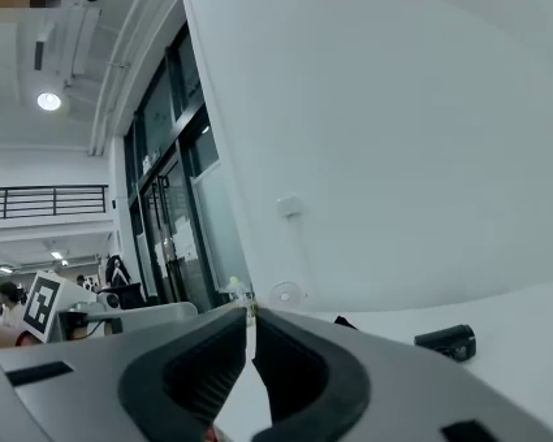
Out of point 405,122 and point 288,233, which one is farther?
point 288,233

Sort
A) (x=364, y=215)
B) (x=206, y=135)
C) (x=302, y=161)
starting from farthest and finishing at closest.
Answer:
(x=206, y=135)
(x=302, y=161)
(x=364, y=215)

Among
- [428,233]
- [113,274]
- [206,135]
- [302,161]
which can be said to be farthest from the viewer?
[113,274]

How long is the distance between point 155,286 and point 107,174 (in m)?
3.56

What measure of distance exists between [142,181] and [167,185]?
87.7 cm

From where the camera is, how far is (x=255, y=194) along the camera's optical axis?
3.569ft

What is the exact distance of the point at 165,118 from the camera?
2543 mm

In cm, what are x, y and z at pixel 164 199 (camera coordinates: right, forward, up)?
(-165.3, 261.4, 31.6)

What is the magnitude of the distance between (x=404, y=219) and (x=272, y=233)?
0.62 m

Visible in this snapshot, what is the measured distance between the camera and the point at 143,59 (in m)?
2.41

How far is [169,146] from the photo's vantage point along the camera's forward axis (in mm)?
2243

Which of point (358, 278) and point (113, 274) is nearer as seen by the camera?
point (358, 278)

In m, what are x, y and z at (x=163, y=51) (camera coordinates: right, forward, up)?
(-1.938, 2.464, 3.067)

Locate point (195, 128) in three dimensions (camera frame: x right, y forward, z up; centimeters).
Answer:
(-93.2, 204.8, 110.3)

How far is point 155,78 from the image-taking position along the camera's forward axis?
2.84m

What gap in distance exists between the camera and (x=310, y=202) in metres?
0.90

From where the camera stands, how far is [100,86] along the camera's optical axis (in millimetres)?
2772

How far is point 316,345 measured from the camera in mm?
76

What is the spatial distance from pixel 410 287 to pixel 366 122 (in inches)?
25.80

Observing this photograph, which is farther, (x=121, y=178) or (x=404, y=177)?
(x=121, y=178)

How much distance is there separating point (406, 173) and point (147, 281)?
4.39 meters

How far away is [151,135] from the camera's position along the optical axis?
116.98 inches

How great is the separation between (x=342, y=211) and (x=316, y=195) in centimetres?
13.6
